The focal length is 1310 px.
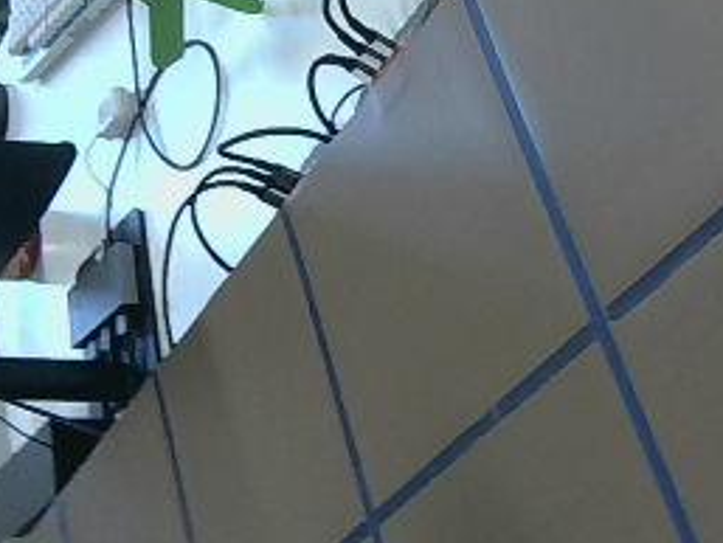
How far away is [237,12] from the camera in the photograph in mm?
1167

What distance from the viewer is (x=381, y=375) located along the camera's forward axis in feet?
2.686

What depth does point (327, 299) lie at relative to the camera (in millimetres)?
877

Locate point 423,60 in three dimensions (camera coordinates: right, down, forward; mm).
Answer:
(38, -129, 793)

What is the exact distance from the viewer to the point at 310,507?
884 millimetres

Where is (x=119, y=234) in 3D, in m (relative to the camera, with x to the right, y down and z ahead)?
(-0.239, -0.037, 1.328)

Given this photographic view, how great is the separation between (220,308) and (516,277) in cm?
35.1

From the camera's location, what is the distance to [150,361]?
123.9 cm

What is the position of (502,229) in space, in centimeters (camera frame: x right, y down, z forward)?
(7.8, -2.3, 72.4)

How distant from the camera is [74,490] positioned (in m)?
1.238

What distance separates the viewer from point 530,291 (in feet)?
2.299

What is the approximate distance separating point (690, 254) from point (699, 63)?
0.297ft

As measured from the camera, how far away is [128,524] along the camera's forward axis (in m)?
1.131

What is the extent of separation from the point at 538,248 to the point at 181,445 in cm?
45.2

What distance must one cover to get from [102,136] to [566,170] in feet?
2.622

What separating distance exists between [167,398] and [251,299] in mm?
159

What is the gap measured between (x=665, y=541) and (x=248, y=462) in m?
0.411

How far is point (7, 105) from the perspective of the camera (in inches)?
66.06
